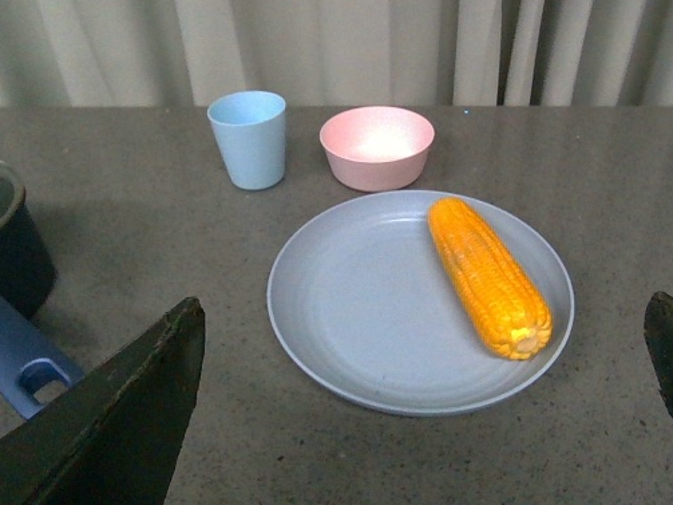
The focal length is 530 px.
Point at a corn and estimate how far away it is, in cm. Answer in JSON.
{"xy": [489, 276], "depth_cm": 37.2}
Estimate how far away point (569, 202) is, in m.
0.53
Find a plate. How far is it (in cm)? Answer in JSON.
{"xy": [353, 306], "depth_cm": 40.7}
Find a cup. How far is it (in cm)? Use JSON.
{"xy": [248, 139], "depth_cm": 50.5}
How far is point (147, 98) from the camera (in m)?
0.73
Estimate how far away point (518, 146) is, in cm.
62.2
